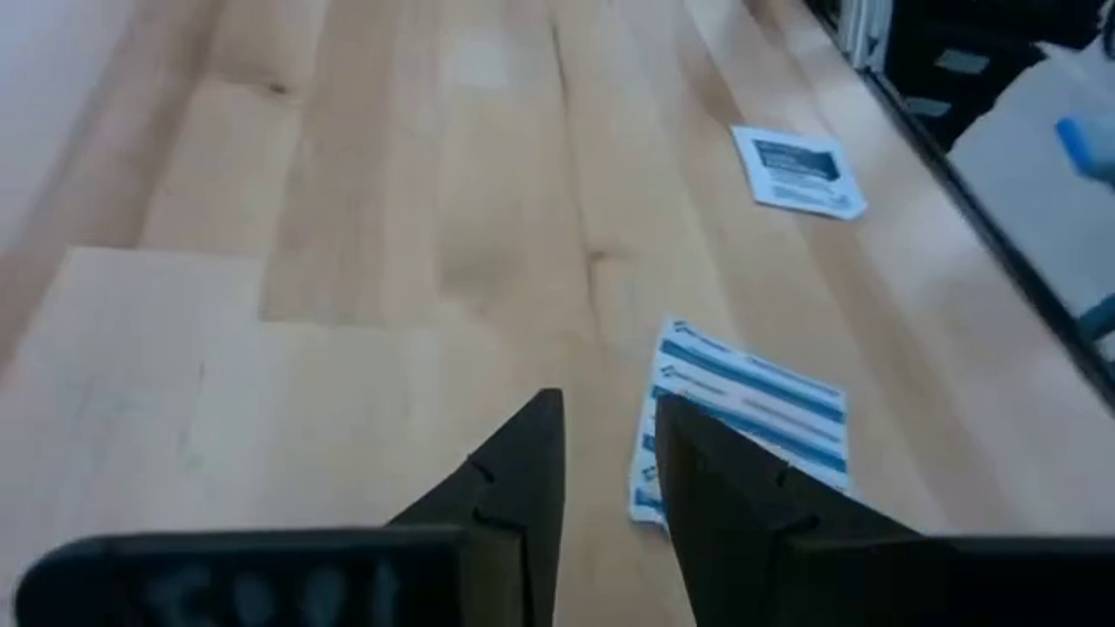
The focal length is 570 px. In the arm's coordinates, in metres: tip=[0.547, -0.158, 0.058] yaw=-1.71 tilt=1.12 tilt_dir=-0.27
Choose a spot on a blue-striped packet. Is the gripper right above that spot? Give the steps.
Blue-striped packet: pixel (751, 404)
Going straight down, the gripper lands at: (572, 487)
Gap right in the picture ≈ 0.052 m
Gap up in the picture ≈ 0.030 m
Picture right, in the arm's axes = (cos(yaw), sin(yaw)) = (cos(-1.71), sin(-1.71)) = (-0.139, -0.990)
Picture up, in the arm's axes = (-sin(yaw), cos(yaw)) = (0.990, -0.139)
Move = gap right × picture right + gap up × picture up = 0.052 × (-0.139, -0.990) + 0.030 × (0.990, -0.139) = (0.022, -0.056) m
Goal = tip + move = (0.547, -0.158) + (0.022, -0.056) = (0.569, -0.214) m
Length of the move = √(0.022² + (-0.056)²) = 0.060 m
Lined up (within 0.02 m)? 0.060 ≥ 0.02, so no
